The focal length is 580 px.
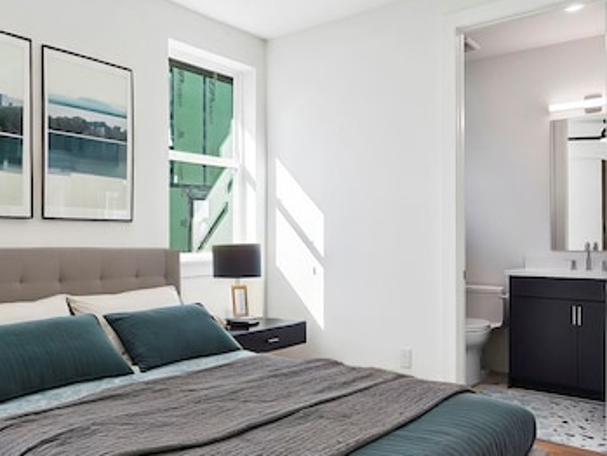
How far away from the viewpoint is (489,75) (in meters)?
5.45

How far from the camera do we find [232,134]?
4.70m

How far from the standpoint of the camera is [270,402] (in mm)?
2119

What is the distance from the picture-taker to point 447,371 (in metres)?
3.81

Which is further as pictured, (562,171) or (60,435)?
(562,171)

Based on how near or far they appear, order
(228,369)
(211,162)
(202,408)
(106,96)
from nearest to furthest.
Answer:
(202,408)
(228,369)
(106,96)
(211,162)

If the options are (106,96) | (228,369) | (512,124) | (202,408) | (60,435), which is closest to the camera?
(60,435)

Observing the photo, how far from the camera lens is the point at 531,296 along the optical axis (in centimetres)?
471

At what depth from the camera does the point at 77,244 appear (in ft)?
10.8

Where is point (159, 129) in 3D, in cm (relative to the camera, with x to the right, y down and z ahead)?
(-98, -66, 385)

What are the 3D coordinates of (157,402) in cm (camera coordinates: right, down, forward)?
(-54, 64, 206)

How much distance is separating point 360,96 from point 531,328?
7.36ft

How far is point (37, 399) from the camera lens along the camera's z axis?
84.1 inches

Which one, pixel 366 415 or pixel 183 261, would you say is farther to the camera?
pixel 183 261

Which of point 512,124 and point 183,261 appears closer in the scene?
point 183,261

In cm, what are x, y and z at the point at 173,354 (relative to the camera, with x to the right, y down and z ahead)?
(-64, 62, 277)

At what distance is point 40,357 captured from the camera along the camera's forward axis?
2.25 metres

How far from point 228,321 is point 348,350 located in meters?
0.96

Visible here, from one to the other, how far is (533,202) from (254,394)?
3.78 meters

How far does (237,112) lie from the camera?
4.75 meters

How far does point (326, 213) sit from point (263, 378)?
7.02 feet

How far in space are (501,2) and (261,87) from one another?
6.18ft

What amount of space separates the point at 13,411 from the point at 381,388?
55.7 inches
